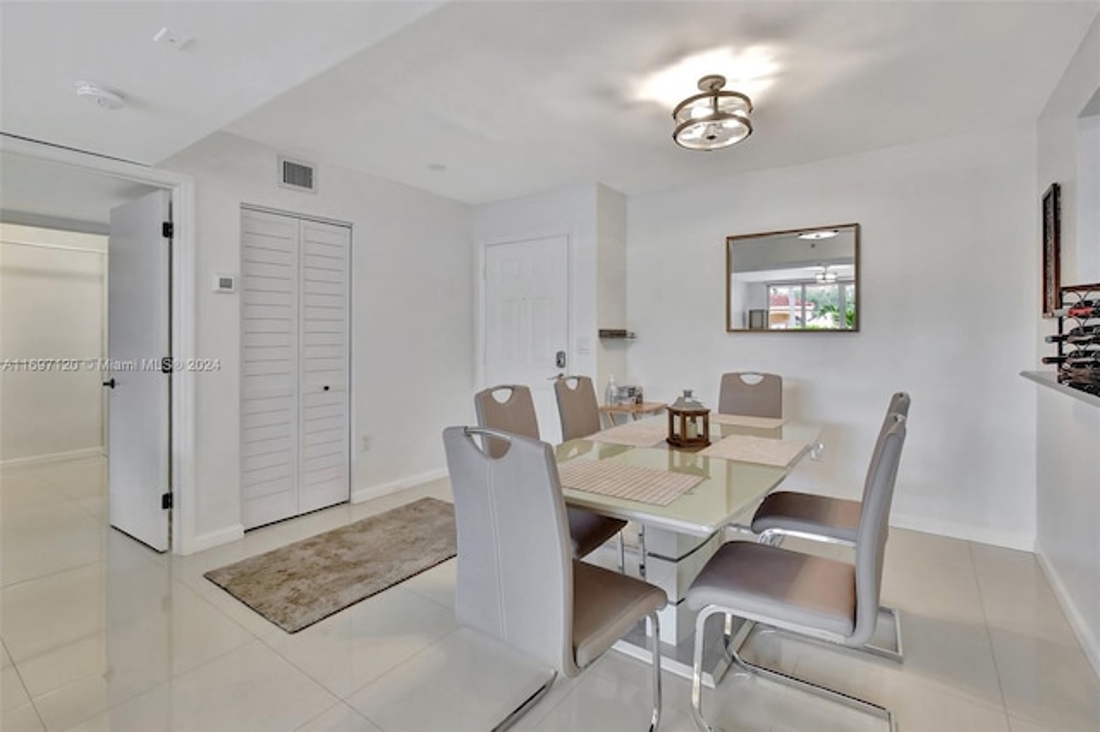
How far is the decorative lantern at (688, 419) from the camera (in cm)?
217.3
